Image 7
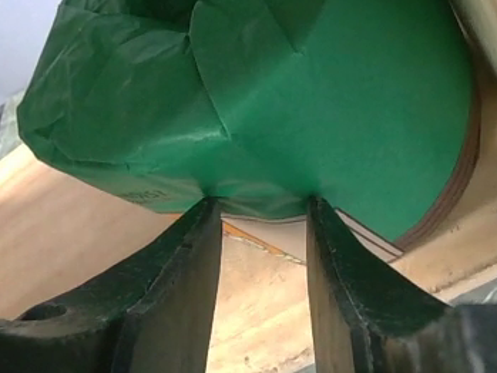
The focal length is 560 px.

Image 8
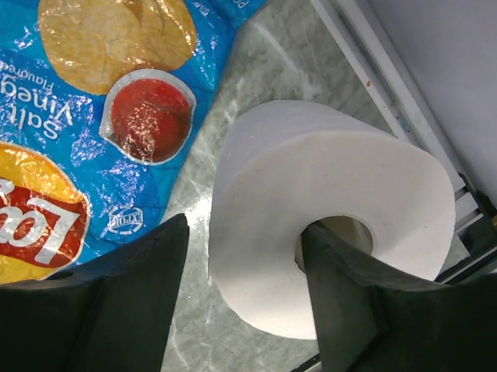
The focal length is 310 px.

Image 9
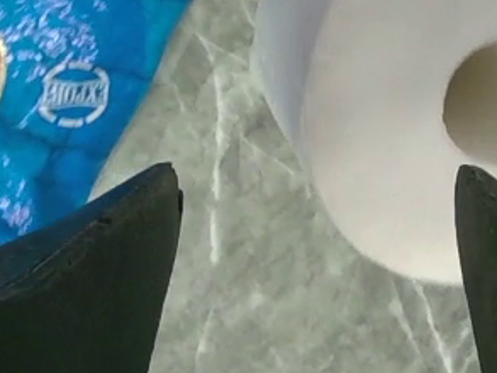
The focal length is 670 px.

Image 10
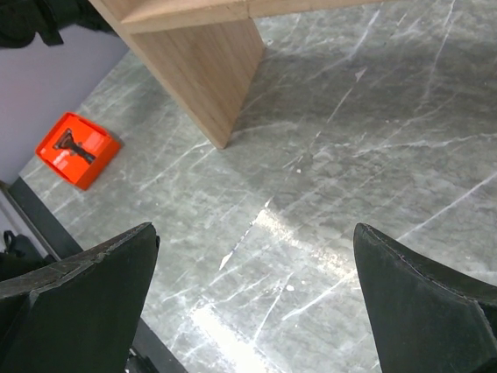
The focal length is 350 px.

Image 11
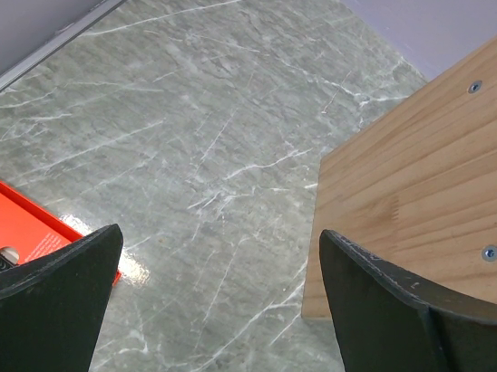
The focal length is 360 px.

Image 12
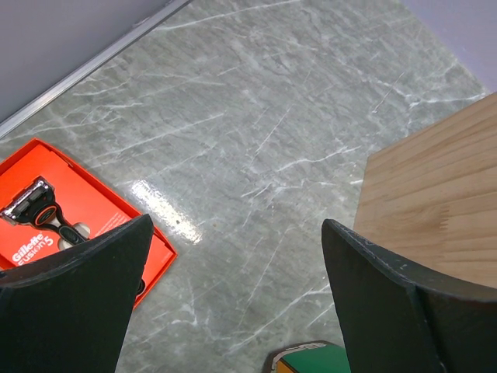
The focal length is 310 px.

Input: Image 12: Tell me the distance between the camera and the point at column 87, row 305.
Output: Looking through the camera, the point at column 87, row 305 is about 9.1 centimeters away.
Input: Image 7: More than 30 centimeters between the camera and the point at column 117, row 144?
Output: no
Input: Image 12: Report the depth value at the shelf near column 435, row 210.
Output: Relative to the camera, the shelf near column 435, row 210 sits at a depth of 27.0 centimeters.
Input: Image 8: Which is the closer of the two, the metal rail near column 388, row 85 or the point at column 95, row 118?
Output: Of the metal rail near column 388, row 85 and the point at column 95, row 118, the one in front from the camera's view is the point at column 95, row 118.
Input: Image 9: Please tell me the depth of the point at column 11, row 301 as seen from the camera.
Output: In camera coordinates, the point at column 11, row 301 has a depth of 8.3 centimeters.
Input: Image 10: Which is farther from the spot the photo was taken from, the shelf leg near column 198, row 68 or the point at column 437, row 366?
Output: In terms of distance to the camera, between the shelf leg near column 198, row 68 and the point at column 437, row 366 the larger belongs to the shelf leg near column 198, row 68.
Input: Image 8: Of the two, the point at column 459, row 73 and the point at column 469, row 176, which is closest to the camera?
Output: Of the point at column 459, row 73 and the point at column 469, row 176, the one in front from the camera's view is the point at column 459, row 73.
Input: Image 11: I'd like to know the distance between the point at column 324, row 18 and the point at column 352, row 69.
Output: Taking depth into account, the point at column 324, row 18 and the point at column 352, row 69 are 9.6 centimeters apart.
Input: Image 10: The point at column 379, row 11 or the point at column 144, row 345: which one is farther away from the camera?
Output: Ranking the point at column 379, row 11 and the point at column 144, row 345 by depth, the farther comes out as the point at column 379, row 11.
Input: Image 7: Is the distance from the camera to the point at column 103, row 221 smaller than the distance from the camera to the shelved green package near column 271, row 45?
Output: no
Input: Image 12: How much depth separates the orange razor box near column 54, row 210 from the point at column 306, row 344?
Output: How much farther the point at column 306, row 344 is than the orange razor box near column 54, row 210 from the camera: 5.1 centimeters.
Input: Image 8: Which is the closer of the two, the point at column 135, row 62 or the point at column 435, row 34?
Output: When the point at column 135, row 62 and the point at column 435, row 34 are compared by distance to the camera, the closer is the point at column 135, row 62.
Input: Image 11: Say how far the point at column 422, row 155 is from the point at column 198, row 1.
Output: The distance from the point at column 422, row 155 to the point at column 198, row 1 is 35.1 centimeters.
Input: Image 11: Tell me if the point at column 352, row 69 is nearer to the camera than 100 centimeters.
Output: yes
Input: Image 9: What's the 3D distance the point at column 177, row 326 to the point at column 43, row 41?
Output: The point at column 43, row 41 lies at a distance from the point at column 177, row 326 of about 13.8 centimeters.
